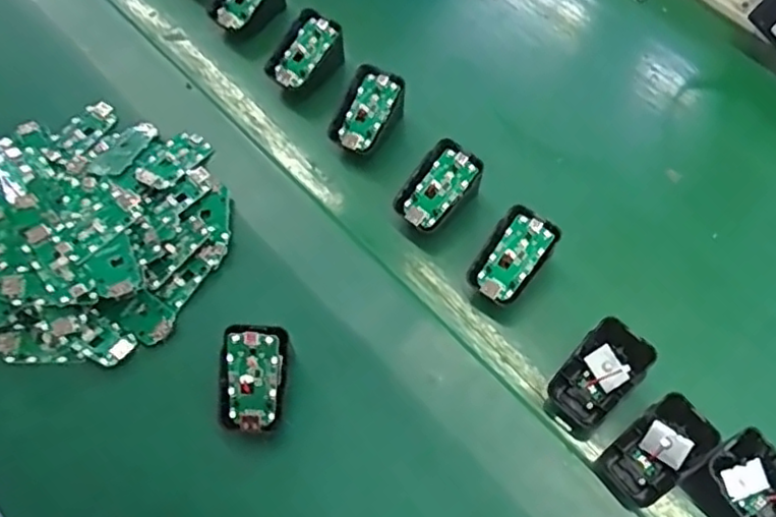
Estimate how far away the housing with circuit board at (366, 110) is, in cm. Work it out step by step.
Edge pixels: (388, 72), (348, 153)
True size ≈ 7.3 cm
Size in the image = sqrt((388 - 348)^2 + (153 - 72)^2) = 90 px
Focal length ≈ 650 px
Depth = focal length * true size / size in the image = 650 * 7.3 / 90 = 52.7 cm
